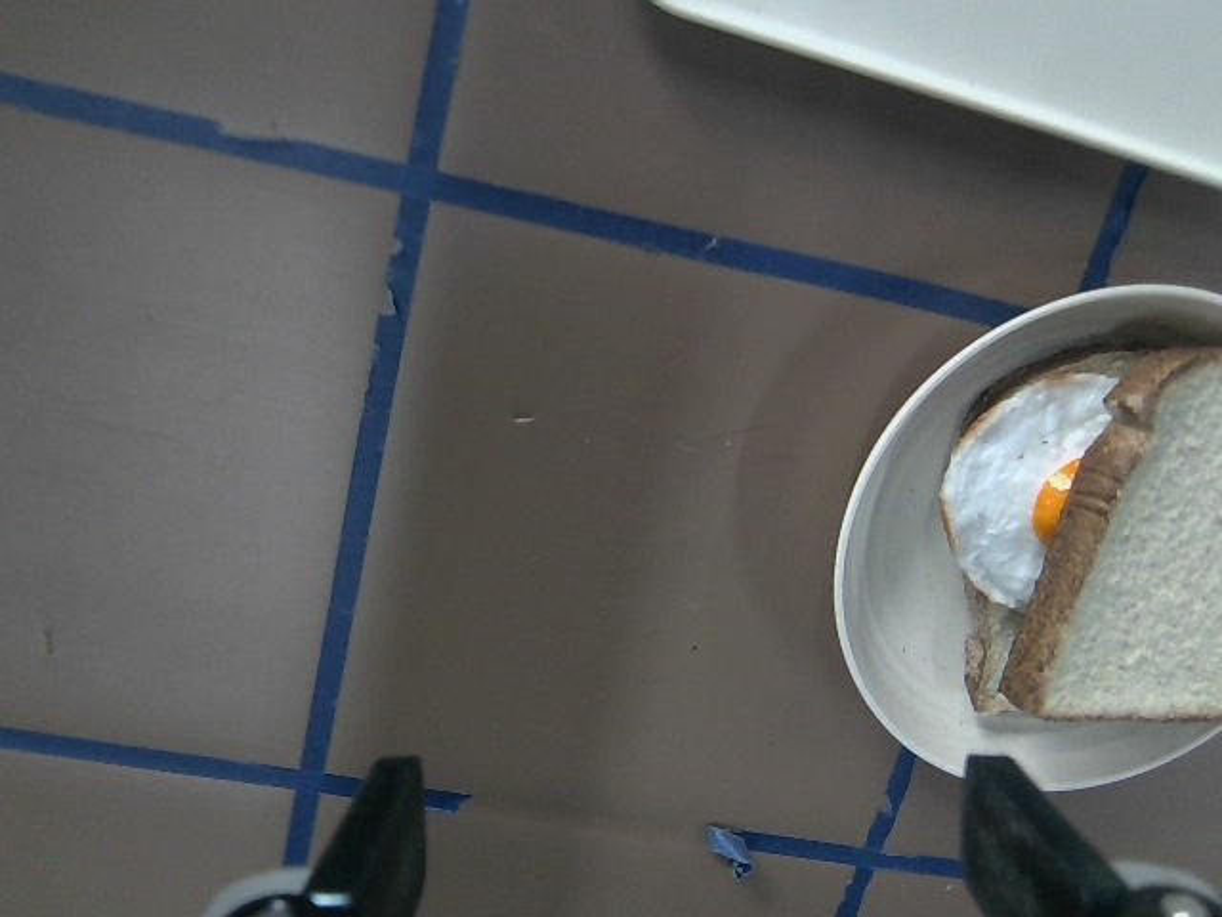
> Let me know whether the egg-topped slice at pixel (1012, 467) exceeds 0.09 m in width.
no
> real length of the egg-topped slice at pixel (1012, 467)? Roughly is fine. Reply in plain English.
Maybe 0.08 m.
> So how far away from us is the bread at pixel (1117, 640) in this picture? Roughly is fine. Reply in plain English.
It's roughly 0.31 m from the lens.
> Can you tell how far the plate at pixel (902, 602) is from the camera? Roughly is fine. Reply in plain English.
About 0.34 m.
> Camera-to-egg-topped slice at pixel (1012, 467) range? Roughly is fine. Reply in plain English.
The depth is 0.31 m.
